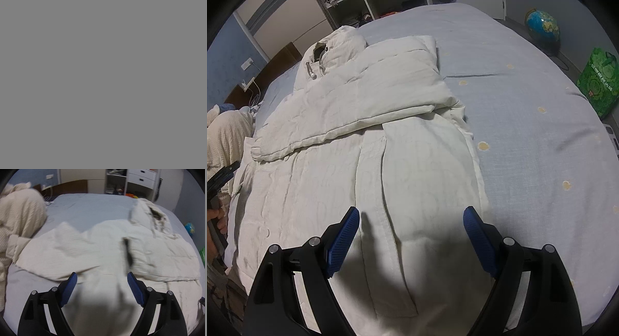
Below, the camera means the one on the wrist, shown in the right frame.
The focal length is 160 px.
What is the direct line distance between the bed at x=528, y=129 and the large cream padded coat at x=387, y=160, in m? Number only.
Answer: 0.175
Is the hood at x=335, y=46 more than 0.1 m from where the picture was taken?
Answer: Yes
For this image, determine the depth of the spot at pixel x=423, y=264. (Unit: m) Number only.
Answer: 0.099
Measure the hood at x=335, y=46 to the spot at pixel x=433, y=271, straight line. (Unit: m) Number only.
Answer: 0.481
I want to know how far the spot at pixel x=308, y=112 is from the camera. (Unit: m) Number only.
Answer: 0.248
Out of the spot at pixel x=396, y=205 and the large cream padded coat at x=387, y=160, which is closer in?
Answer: spot at pixel x=396, y=205
